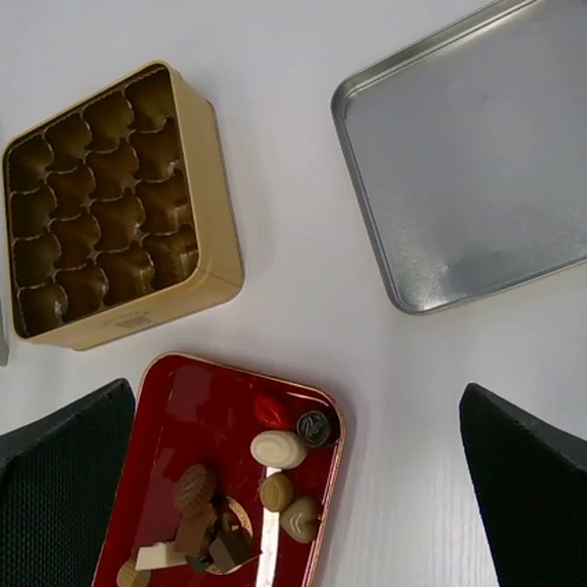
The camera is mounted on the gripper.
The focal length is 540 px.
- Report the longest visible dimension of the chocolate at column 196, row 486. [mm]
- 36mm
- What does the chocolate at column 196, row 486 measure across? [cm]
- 2.6cm
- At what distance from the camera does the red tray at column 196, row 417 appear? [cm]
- 40.7cm
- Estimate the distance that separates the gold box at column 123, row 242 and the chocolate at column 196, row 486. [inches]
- 7.4in
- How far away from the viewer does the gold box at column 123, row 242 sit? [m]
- 0.408m
